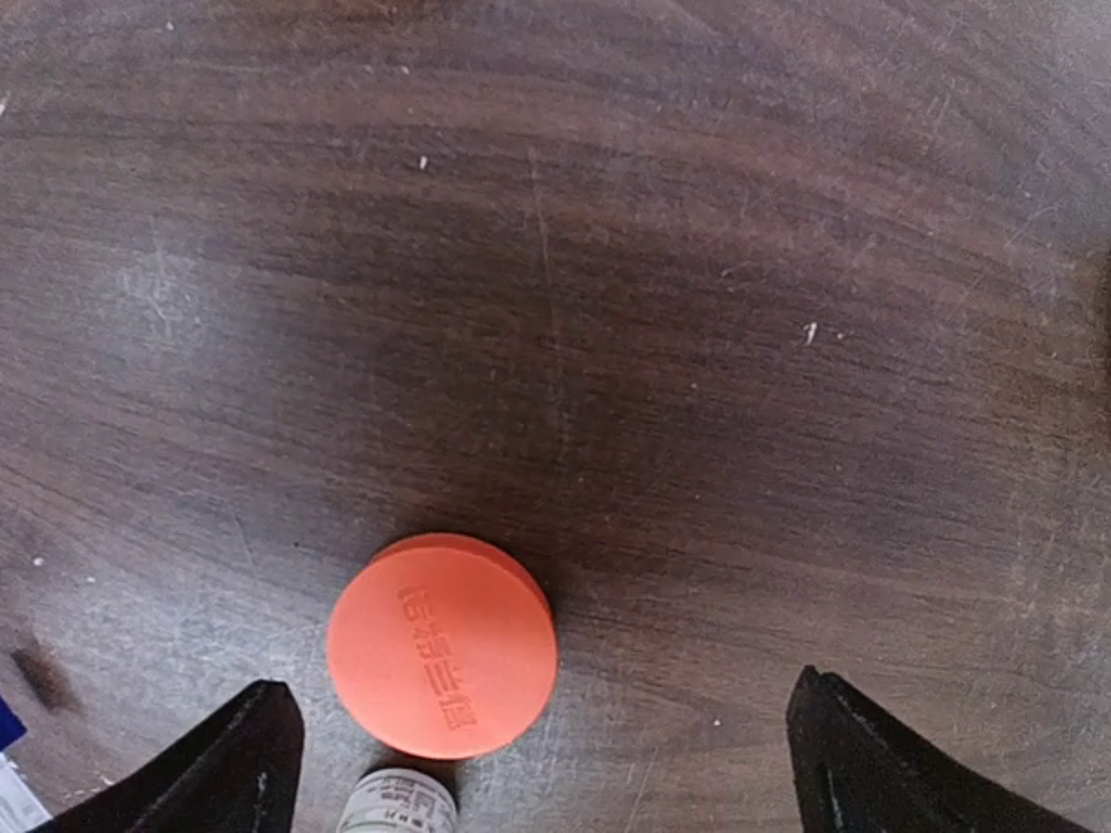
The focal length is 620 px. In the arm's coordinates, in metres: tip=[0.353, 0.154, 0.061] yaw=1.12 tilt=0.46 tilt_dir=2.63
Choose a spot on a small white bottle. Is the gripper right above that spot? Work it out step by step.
Small white bottle: at (393, 801)
Going straight down, the gripper lands at: (540, 650)
Offset right in the image ~ -0.037 m
Offset up in the image ~ -0.042 m
Image right, in the arm's axes = (cos(yaw), sin(yaw)) = (cos(1.12), sin(1.12)) = (0.436, 0.900)
Image up, in the arm's axes = (-sin(yaw), cos(yaw)) = (-0.900, 0.436)
Move = offset right * image right + offset up * image up = -0.037 * (0.436, 0.900) + (-0.042) * (-0.900, 0.436) = (0.022, -0.052) m
New position = tip + move = (0.353, 0.154) + (0.022, -0.052) = (0.375, 0.102) m
Length of the move = sqrt(0.022**2 + (-0.052)**2) = 0.056 m
Lined up (within 0.02 m)? 0.056 >= 0.02, so no
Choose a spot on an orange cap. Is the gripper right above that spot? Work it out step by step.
Orange cap: at (443, 649)
Going straight down, the gripper lands at: (540, 650)
Offset right in the image ~ -0.021 m
Offset up in the image ~ 0.001 m
Image right, in the arm's axes = (cos(yaw), sin(yaw)) = (cos(1.12), sin(1.12)) = (0.436, 0.900)
Image up, in the arm's axes = (-sin(yaw), cos(yaw)) = (-0.900, 0.436)
Move = offset right * image right + offset up * image up = -0.021 * (0.436, 0.900) + 0.001 * (-0.900, 0.436) = (-0.010, -0.018) m
New position = tip + move = (0.353, 0.154) + (-0.010, -0.018) = (0.343, 0.136) m
Length of the move = sqrt((-0.010)**2 + (-0.018)**2) = 0.021 m
Lined up (within 0.02 m)? 0.021 >= 0.02, so no
